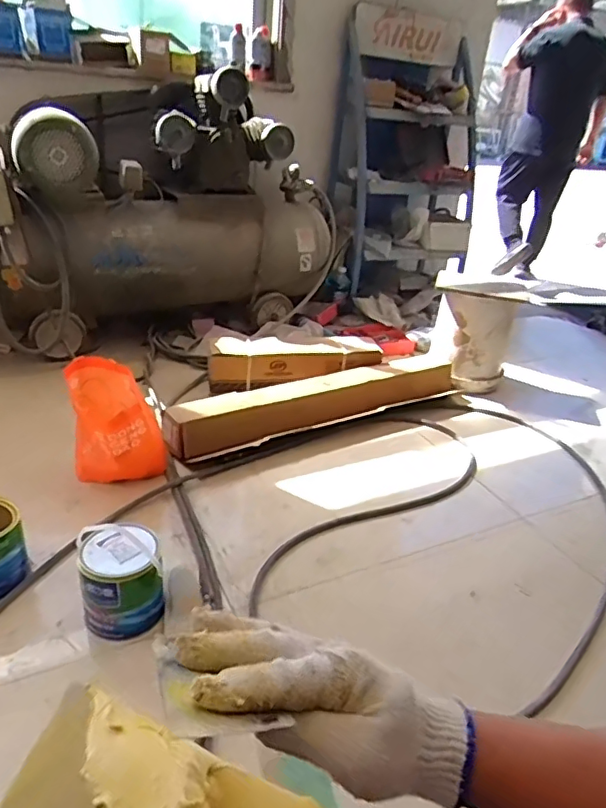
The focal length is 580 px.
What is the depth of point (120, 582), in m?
1.030
